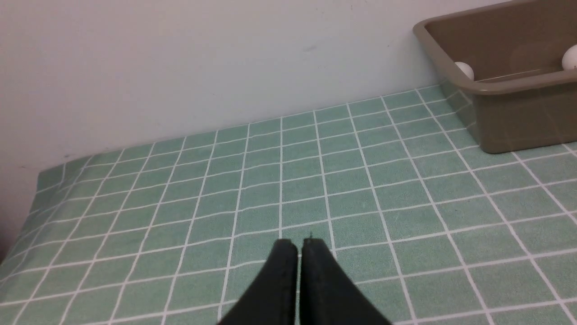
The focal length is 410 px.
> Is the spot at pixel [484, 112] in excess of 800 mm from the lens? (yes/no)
no
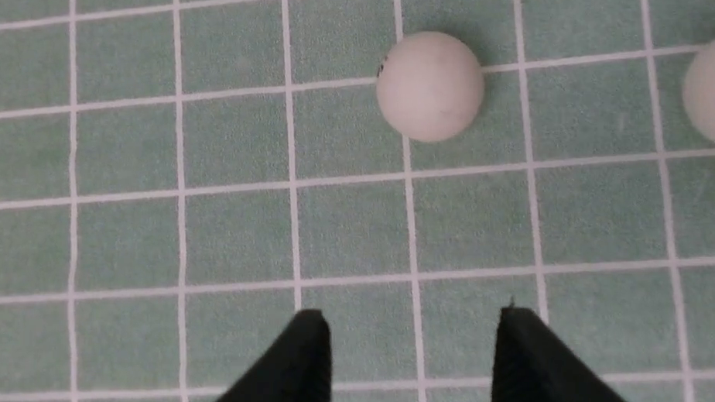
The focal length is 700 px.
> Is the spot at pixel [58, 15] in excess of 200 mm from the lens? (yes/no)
yes
